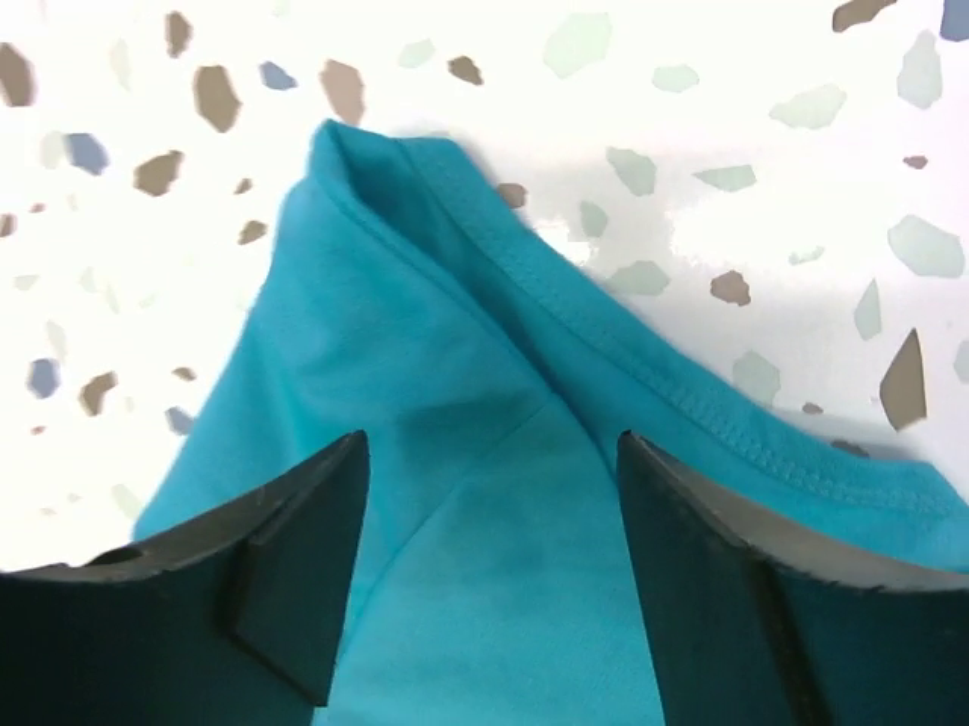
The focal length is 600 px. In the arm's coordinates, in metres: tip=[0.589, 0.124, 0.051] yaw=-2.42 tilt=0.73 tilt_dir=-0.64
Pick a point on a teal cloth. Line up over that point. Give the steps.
Teal cloth: pixel (415, 318)
Going straight down, the gripper lands at: (508, 420)
Offset right in the picture ≈ -0.025 m
Offset up in the picture ≈ 0.029 m
Picture right, in the arm's axes = (cos(yaw), sin(yaw)) = (cos(-2.42), sin(-2.42)) = (-0.751, -0.661)
Picture up, in the arm's axes = (-sin(yaw), cos(yaw)) = (0.661, -0.751)
Move = offset right × picture right + offset up × picture up = -0.025 × (-0.751, -0.661) + 0.029 × (0.661, -0.751) = (0.038, -0.005) m
Target = tip + move = (0.589, 0.124) + (0.038, -0.005) = (0.627, 0.119) m
Distance to move = √(0.038² + (-0.005)²) = 0.038 m
Lined up already (within 0.02 m)? 0.038 ≥ 0.02, so no
